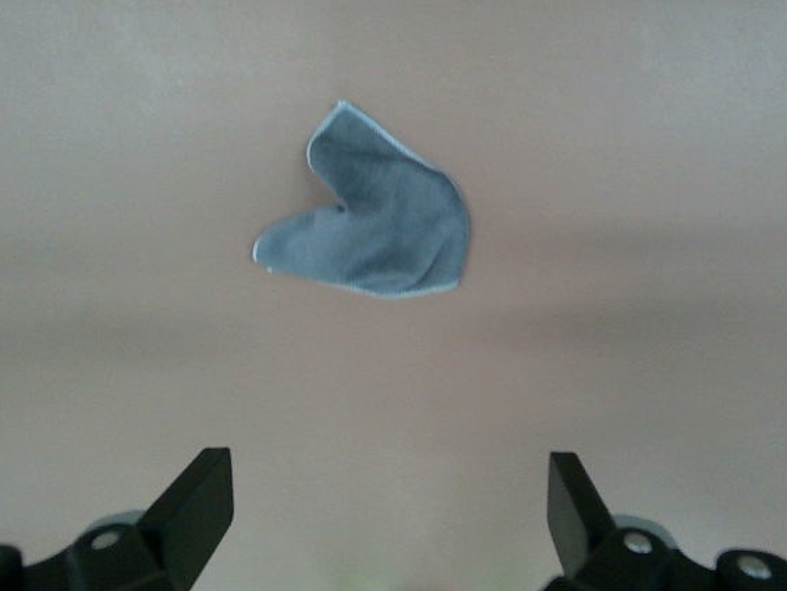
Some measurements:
What would it take, sideways and vertically, for the arm to point at the grey towel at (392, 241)? Tell me briefly.

That's 2.4 cm left and 4.0 cm up.

How far forward is the grey towel, measured from the fingertips along where the gripper points? Tell me briefly.

About 37.8 cm, forward only.

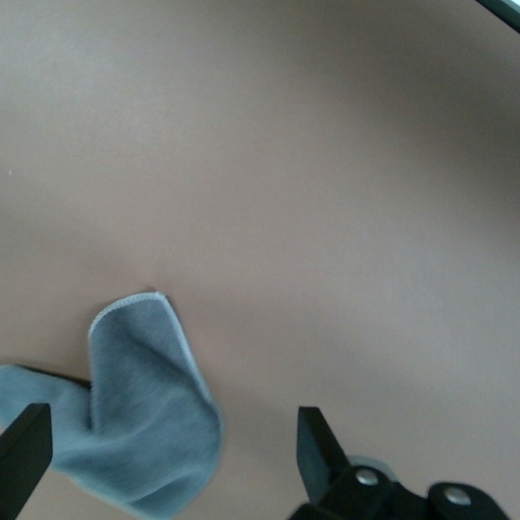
What would it take, sideways and vertically, for the arm to point at the towel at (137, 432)? Tell me briefly.

That's 4.6 cm left and 10.5 cm down.

How far forward is the towel, measured from the fingertips along where the gripper points? Tell me briefly.

About 17.7 cm, forward only.

